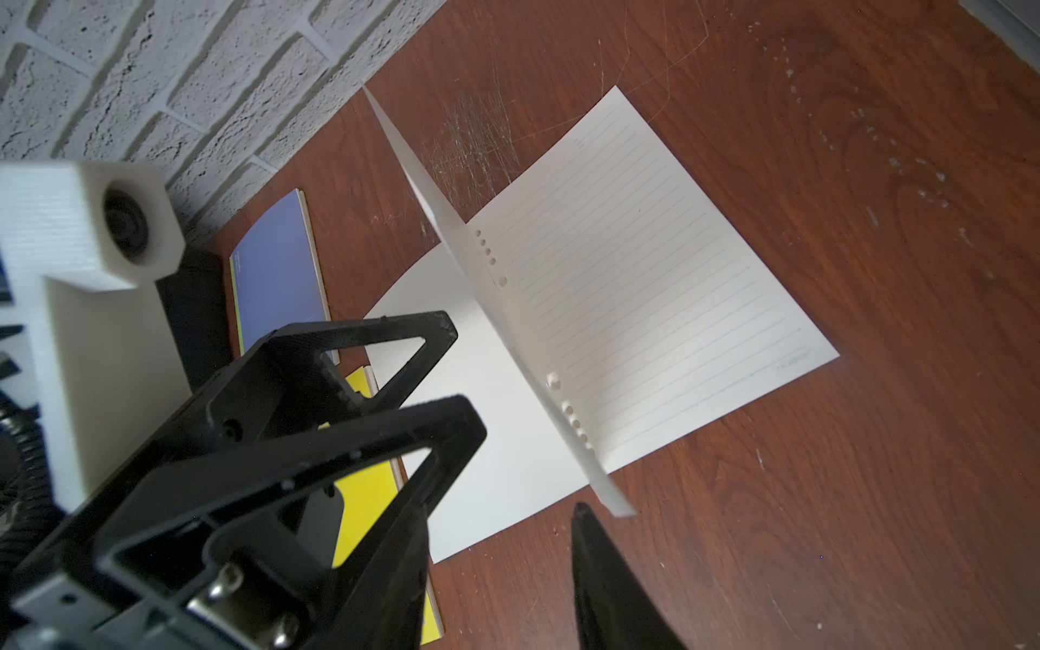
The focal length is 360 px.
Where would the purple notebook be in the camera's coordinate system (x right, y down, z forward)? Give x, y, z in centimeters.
(-26.6, -5.1, 42.1)
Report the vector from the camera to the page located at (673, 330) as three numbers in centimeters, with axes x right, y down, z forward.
(10.6, 0.6, 23.2)
